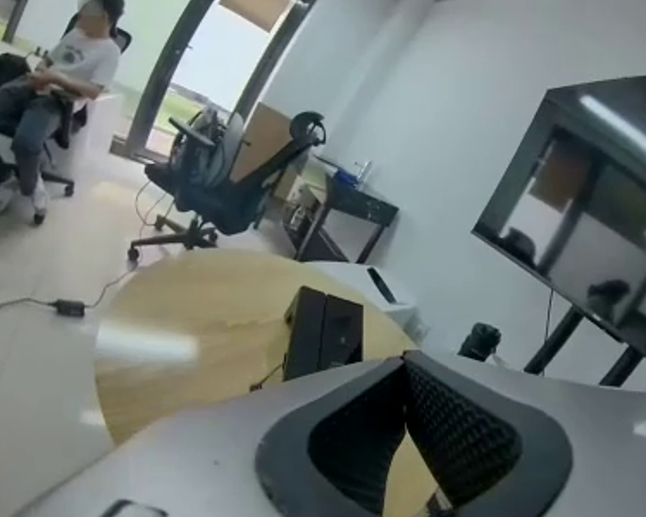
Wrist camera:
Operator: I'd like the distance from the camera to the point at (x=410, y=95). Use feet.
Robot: around 4.9 ft
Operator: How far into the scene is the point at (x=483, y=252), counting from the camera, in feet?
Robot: around 3.3 ft
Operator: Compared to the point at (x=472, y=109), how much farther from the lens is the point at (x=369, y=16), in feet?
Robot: around 1.9 ft
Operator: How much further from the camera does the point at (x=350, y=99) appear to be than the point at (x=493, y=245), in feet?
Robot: around 3.5 ft
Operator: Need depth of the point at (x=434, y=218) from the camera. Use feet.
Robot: around 4.1 ft
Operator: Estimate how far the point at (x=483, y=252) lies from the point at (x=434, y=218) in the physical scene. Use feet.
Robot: around 1.1 ft
